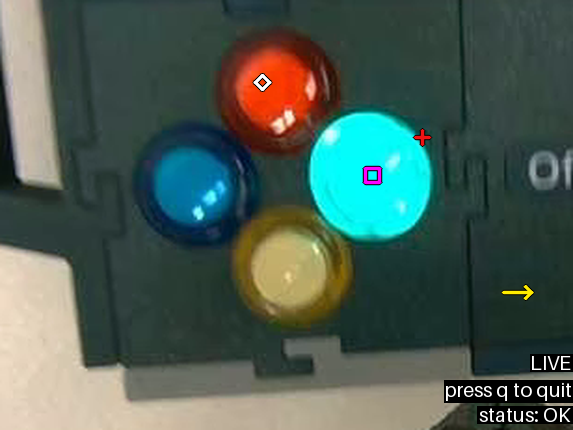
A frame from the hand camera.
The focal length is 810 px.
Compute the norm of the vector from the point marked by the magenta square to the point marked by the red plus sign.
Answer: 0.7 inches
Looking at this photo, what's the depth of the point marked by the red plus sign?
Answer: 8.7 inches
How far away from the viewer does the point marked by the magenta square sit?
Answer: 8.7 inches
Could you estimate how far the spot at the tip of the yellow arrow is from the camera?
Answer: 8.8 inches
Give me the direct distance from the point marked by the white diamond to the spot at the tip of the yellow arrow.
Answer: 3.7 inches
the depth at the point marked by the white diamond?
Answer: 8.5 inches
